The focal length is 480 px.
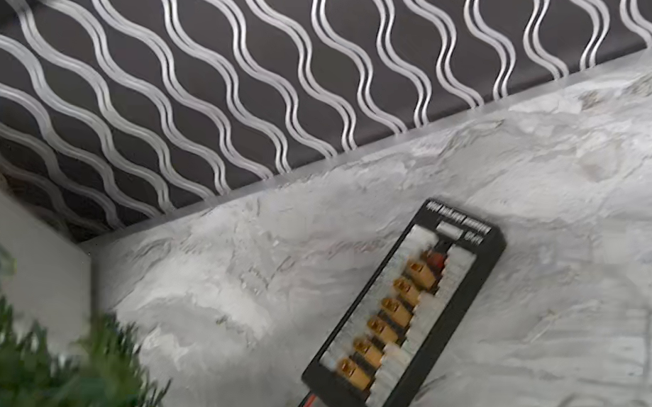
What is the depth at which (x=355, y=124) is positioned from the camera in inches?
19.43

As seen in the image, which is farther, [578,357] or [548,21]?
[548,21]

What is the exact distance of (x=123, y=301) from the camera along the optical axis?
534mm

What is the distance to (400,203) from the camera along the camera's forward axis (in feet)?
1.292

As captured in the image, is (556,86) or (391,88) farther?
(391,88)

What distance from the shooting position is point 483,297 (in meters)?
0.297

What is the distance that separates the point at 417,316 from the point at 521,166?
13.6cm

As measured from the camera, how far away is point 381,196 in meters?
0.412

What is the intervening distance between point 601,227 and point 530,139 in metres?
0.101

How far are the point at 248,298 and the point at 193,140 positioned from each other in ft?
0.658

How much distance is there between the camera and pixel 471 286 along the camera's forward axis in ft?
0.970

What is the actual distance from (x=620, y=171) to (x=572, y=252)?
0.220 ft

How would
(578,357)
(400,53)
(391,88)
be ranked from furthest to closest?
(391,88) > (400,53) > (578,357)

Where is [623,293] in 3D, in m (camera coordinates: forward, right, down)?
(0.242, 0.169, 0.049)

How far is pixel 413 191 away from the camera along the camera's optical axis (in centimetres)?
39.2

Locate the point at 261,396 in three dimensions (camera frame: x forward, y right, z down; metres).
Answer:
(0.359, -0.039, 0.124)

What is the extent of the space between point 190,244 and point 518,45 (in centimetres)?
36.9

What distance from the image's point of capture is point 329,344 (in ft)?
1.068

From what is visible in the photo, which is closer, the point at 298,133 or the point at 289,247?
the point at 289,247

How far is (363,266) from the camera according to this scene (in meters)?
0.375

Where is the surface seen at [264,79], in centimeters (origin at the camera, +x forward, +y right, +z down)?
(48.0, -5.3, -11.1)

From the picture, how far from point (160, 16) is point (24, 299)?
9.78 inches

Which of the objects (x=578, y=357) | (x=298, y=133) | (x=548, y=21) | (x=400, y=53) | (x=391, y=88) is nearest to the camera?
(x=578, y=357)
